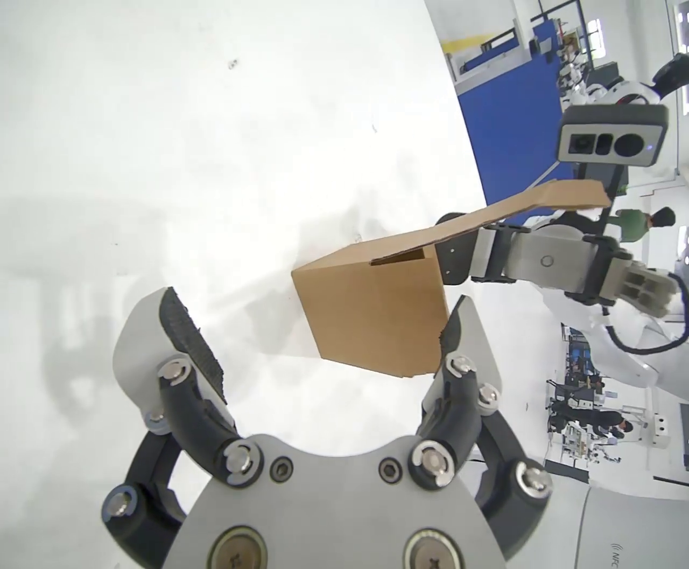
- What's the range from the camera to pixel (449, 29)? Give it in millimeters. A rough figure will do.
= 2236
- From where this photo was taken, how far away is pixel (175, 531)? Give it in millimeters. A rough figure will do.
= 59
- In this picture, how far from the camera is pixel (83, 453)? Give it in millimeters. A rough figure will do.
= 114
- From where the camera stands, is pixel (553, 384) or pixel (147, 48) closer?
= pixel (147, 48)
